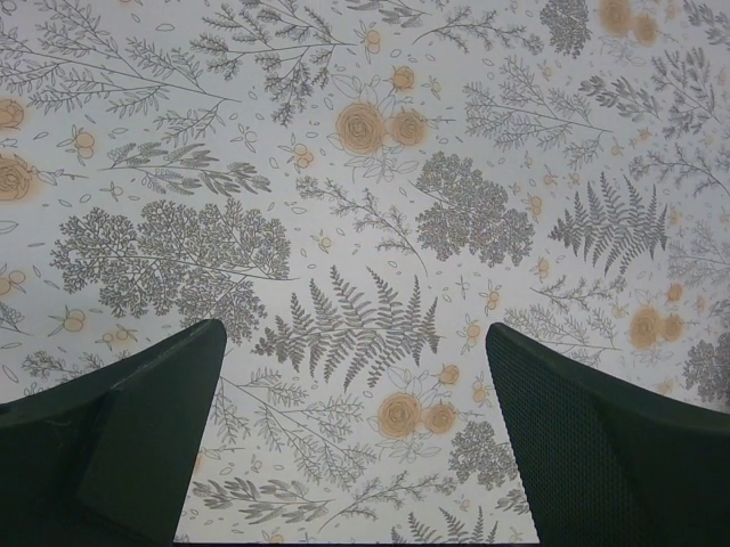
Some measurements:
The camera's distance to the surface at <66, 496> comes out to 0.07 m.
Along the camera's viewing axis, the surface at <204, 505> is 0.33 m out.
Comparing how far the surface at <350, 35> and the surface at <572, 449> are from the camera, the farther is the surface at <350, 35>.
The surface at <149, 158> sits 0.30 m from the camera.
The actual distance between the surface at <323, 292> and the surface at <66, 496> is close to 0.28 m.
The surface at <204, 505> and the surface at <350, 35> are 0.37 m apart.
